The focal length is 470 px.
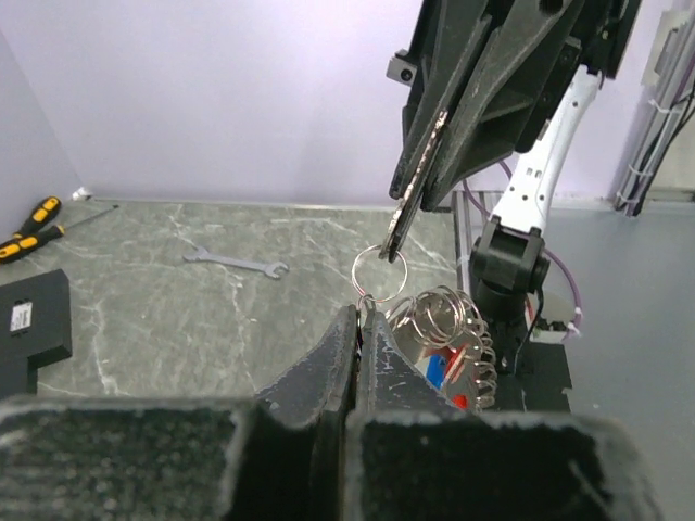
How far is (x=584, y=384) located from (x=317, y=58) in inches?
23.24

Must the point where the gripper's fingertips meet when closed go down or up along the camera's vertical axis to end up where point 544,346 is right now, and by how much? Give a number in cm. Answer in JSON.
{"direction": "down", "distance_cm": 9.1}

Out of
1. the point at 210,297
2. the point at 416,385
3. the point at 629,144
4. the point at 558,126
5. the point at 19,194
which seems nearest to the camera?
the point at 416,385

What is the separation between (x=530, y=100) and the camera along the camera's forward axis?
190mm

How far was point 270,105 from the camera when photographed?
780mm

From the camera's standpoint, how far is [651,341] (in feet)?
1.88

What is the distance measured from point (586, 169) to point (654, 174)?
0.342 ft

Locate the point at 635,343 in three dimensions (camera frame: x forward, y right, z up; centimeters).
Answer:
(57.3, 37.2, -10.7)

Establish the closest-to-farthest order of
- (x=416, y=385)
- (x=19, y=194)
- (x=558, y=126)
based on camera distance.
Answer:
(x=416, y=385) → (x=558, y=126) → (x=19, y=194)

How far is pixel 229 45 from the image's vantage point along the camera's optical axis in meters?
0.72

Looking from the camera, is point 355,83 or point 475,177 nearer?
point 355,83

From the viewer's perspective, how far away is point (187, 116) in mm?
813

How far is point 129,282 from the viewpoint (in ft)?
2.36

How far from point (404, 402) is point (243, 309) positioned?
60.8cm

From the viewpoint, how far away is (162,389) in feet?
1.89

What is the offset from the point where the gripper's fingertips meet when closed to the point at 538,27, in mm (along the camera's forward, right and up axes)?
(4, 59, 97)

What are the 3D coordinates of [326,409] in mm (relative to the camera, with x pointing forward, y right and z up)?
(74, -3, -23)

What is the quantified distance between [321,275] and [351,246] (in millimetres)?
75

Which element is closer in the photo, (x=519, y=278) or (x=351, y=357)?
(x=351, y=357)

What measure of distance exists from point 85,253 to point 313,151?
0.40m

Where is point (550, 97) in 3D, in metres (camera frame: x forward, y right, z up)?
(0.193, 0.086, 0.070)

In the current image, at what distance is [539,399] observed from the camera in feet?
1.72

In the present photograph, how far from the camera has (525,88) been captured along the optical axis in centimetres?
18.6

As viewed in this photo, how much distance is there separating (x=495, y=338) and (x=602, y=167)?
415 millimetres

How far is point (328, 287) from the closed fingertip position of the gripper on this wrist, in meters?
0.54

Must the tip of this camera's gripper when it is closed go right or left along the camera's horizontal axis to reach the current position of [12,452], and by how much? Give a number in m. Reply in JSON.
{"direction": "left", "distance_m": 0.029}

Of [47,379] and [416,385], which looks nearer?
[416,385]
